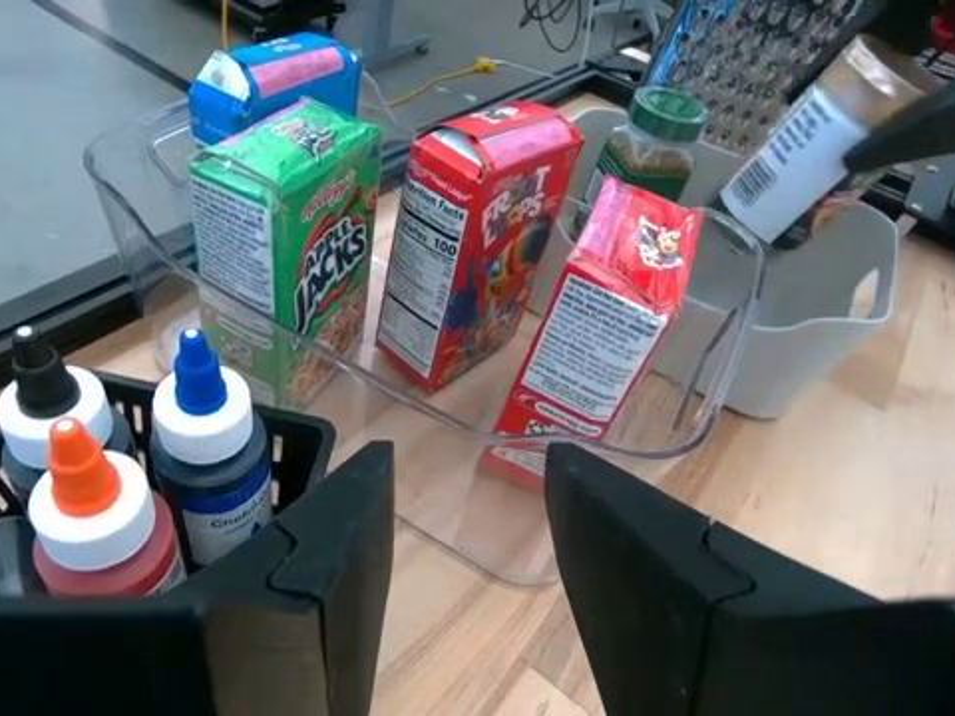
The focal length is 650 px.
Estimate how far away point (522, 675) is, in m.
0.238
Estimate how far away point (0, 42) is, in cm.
251.1
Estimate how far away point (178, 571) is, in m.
0.182
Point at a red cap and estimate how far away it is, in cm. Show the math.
Pixel: (84, 476)
Edges: (52, 479), (102, 455)
Size in pixels = sqrt((102 - 52)^2 + (479 - 455)^2) = 55 px
Real size: about 1.2 cm
Distance from the camera = focal length * real size / size in pixels = 650 * 1.2 / 55 = 14.2 cm
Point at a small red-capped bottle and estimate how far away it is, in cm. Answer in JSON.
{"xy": [106, 545], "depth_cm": 15.5}
